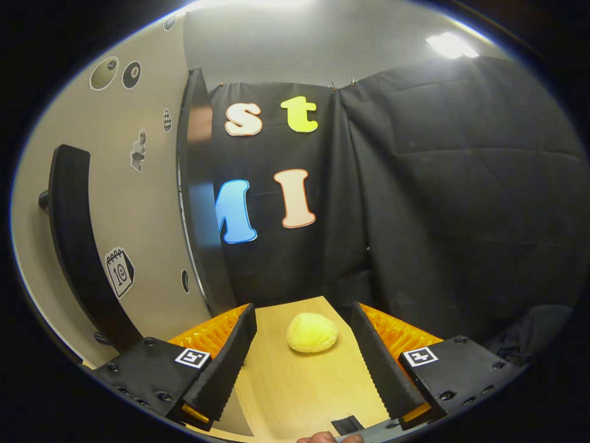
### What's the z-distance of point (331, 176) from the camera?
964 millimetres

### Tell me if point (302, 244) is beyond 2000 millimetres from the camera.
No

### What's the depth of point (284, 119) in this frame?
919 millimetres

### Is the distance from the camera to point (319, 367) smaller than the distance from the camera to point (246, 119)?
Yes

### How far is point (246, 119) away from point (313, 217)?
668 millimetres

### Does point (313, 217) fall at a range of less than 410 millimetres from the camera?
No

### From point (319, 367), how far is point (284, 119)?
1213 millimetres

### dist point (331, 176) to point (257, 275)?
672 millimetres

